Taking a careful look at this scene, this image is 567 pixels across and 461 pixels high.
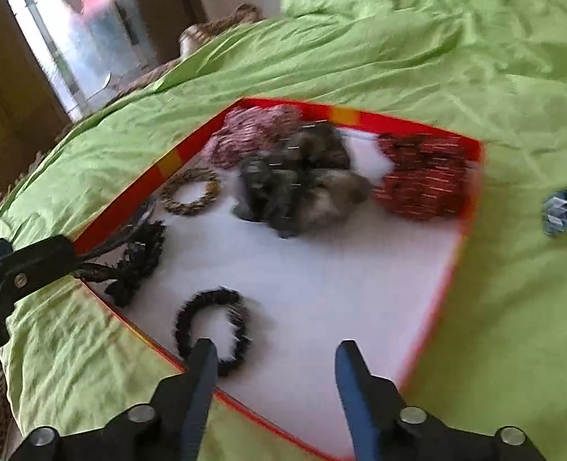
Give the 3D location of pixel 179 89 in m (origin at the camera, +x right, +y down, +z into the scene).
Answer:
(-0.159, -0.222, 0.490)

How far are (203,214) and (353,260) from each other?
130 millimetres

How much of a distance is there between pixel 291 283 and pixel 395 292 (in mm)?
66

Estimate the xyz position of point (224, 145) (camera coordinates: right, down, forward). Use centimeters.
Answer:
(-5.3, -7.7, 30.2)

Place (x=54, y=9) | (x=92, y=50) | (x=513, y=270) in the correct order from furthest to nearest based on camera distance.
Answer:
(x=92, y=50) → (x=54, y=9) → (x=513, y=270)

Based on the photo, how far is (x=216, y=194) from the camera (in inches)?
11.48

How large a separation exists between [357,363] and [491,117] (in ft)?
1.11

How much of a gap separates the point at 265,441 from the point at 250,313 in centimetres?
8.0

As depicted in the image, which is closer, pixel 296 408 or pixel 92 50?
pixel 296 408

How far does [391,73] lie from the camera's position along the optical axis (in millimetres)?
408

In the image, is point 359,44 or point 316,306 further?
point 359,44

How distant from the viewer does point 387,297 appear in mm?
197

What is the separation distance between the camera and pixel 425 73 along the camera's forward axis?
1.341 ft

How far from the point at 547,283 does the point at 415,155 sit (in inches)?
5.21

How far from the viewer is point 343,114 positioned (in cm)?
31.7

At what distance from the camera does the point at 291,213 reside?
22.0 centimetres

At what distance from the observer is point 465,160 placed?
229mm

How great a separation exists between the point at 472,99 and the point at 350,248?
276 millimetres

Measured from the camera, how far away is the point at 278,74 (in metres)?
0.46

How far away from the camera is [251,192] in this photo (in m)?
0.23

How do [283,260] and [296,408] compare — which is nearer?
[296,408]

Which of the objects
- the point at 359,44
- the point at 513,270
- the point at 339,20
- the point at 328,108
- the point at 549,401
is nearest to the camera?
the point at 549,401

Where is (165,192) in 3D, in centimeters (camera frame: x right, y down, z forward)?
(-10.8, -3.6, 30.5)
